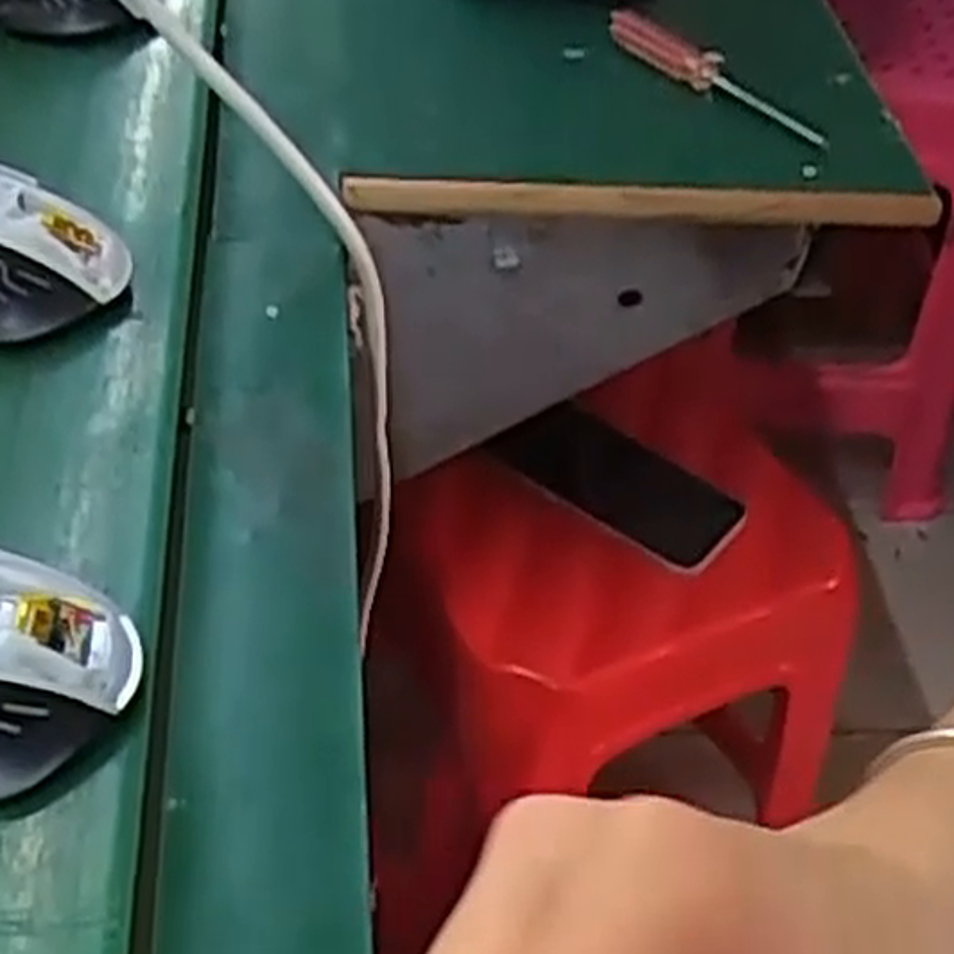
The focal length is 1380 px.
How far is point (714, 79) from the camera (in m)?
0.604
